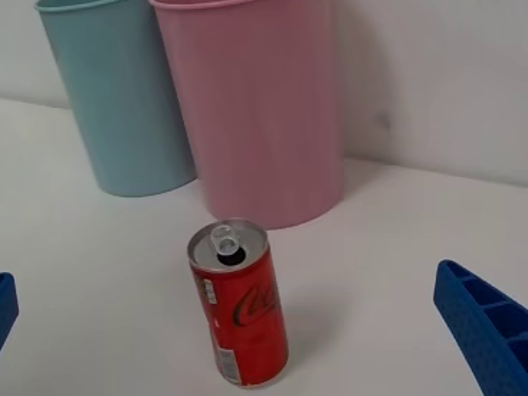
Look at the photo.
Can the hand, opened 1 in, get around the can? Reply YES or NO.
NO
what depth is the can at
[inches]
13
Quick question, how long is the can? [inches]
4
